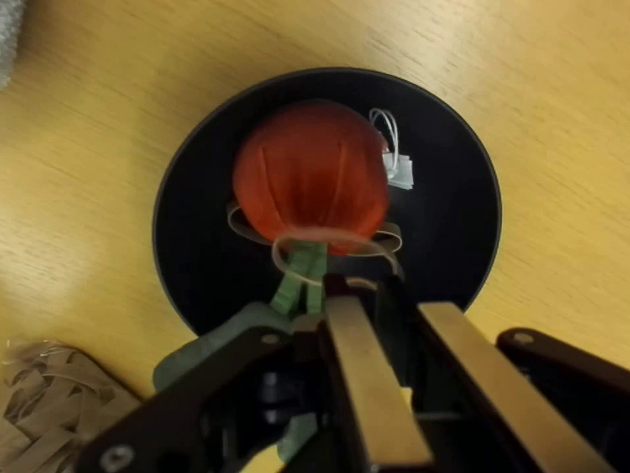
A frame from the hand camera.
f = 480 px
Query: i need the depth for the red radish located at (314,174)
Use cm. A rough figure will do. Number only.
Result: 20
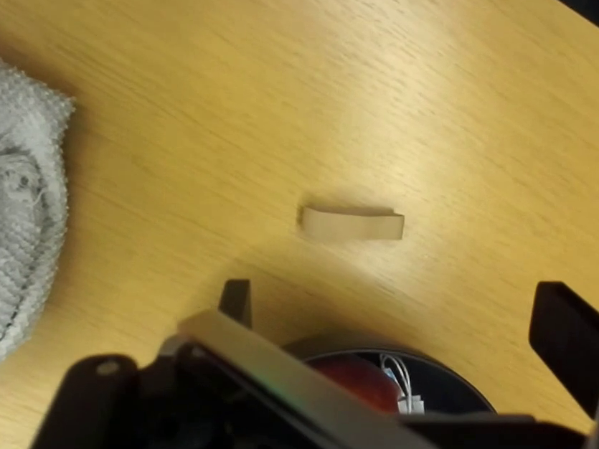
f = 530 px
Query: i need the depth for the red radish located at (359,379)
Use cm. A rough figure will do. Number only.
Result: 28
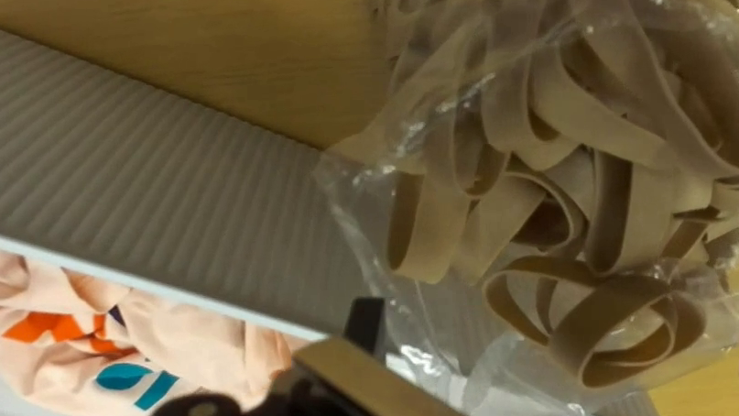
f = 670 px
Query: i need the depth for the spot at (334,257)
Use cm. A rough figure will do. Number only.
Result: 29
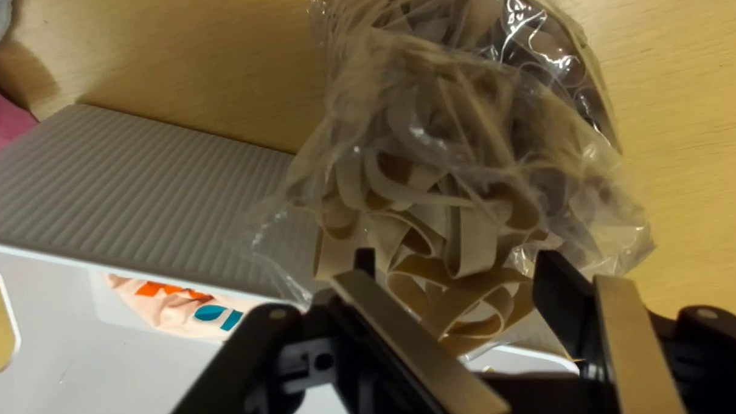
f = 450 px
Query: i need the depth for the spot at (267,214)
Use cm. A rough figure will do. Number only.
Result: 28
